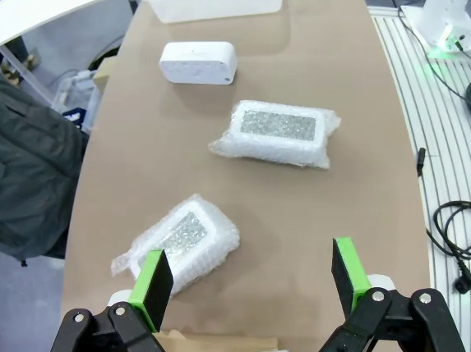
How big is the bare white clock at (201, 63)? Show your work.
True size ≈ 14.1 cm
Opposite edges: (159, 63), (237, 63)
Size in pixels = 237 − 159 = 78 px
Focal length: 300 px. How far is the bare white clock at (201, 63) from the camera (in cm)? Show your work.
Depth = focal length × true size / size in pixels = 300 × 14.1 / 78 = 54.2 cm
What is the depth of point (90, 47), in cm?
208.4
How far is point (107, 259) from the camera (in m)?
0.436
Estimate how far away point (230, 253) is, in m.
0.421
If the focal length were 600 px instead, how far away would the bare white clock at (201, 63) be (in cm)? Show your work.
Depth = focal length × true size / size in pixels = 600 × 14.1 / 78 = 108.5 cm
